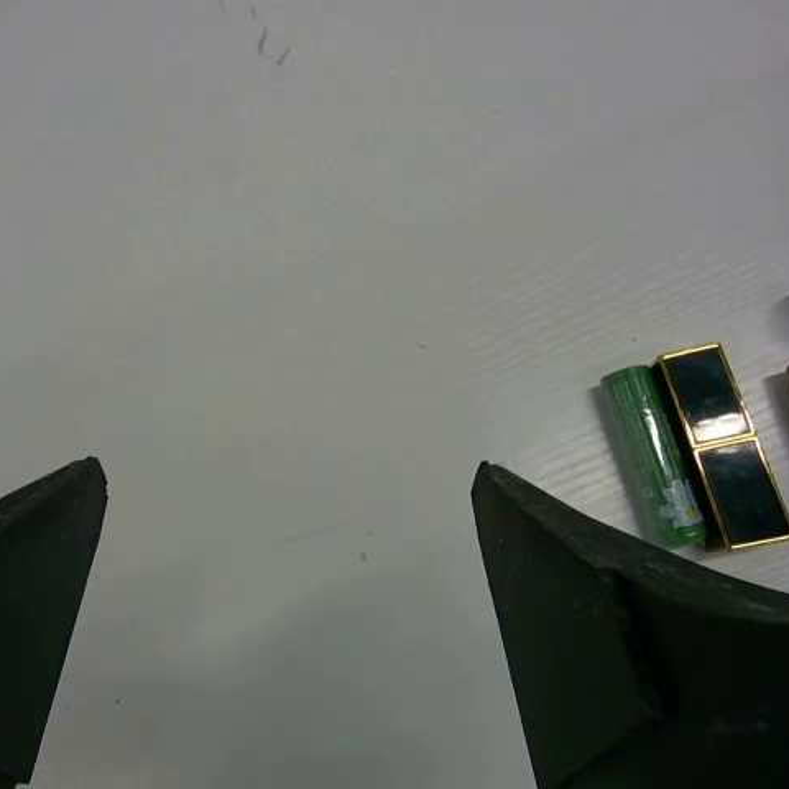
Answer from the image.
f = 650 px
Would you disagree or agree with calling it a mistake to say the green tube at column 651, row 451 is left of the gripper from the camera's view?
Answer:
Agree.
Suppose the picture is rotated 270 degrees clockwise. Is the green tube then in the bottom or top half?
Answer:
Top.
